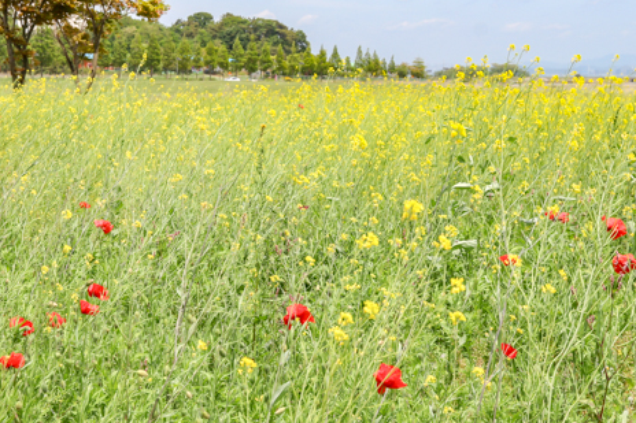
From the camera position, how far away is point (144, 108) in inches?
269

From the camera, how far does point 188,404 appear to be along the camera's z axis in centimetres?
189

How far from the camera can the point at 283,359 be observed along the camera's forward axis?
4.67 ft

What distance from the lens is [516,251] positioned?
2.80m

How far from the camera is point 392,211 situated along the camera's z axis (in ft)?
11.3

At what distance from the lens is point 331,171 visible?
4072mm

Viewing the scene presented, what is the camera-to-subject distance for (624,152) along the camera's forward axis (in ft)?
9.57

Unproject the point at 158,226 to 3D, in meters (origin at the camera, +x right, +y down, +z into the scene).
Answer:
(-0.85, 0.07, 2.96)

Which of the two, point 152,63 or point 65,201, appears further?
point 152,63

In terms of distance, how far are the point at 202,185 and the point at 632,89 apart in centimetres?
419

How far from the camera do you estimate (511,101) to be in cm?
517

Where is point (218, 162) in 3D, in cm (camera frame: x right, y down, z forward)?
(-75, -38, 420)

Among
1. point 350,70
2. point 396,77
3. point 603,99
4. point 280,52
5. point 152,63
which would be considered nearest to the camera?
point 603,99

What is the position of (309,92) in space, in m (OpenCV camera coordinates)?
(-0.17, -1.98, 9.22)

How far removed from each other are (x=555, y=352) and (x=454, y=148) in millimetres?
2510

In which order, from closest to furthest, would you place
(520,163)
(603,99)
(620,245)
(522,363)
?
(522,363) → (620,245) → (520,163) → (603,99)

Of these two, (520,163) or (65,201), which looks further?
(520,163)

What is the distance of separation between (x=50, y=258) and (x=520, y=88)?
405cm

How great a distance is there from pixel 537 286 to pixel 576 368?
356 millimetres

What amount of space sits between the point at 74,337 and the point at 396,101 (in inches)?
225

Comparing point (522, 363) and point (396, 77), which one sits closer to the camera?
point (522, 363)

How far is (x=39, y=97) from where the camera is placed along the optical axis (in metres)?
7.65

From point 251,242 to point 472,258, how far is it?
1.20 m
